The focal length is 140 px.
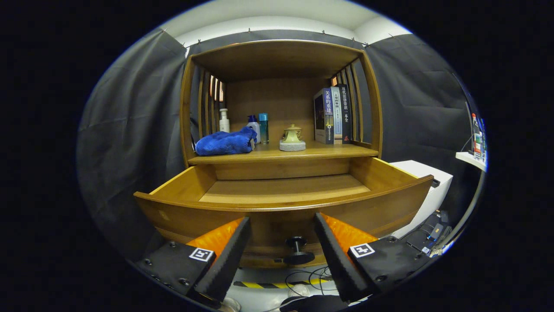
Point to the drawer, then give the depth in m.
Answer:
[283,190], 0.411 m

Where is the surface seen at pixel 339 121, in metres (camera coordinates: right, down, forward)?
(0.225, -0.175, 0.490)

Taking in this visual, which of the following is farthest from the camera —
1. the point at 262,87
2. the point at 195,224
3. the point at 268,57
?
the point at 262,87

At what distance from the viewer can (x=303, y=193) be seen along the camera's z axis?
0.391 m

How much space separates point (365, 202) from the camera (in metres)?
0.148

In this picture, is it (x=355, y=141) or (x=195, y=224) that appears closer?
(x=195, y=224)

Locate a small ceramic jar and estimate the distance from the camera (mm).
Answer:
(292, 138), 406 mm

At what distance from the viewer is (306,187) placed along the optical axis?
42.7cm

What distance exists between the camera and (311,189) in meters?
0.410

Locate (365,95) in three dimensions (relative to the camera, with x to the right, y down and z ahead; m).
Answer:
(0.689, -0.613, 0.878)

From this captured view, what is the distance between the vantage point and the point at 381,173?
0.305 metres

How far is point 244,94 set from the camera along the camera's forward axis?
2.070 feet

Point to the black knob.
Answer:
(297, 250)

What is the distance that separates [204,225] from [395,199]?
273 millimetres

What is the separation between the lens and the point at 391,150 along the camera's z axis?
1041 mm

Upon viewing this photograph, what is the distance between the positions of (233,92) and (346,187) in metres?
0.715

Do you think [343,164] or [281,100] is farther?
[281,100]

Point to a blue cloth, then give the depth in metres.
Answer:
[225, 142], 0.374 metres

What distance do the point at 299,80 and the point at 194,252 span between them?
79.7 centimetres

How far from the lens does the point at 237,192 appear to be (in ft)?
1.344

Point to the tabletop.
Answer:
[333,150]

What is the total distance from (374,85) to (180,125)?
57.1 centimetres
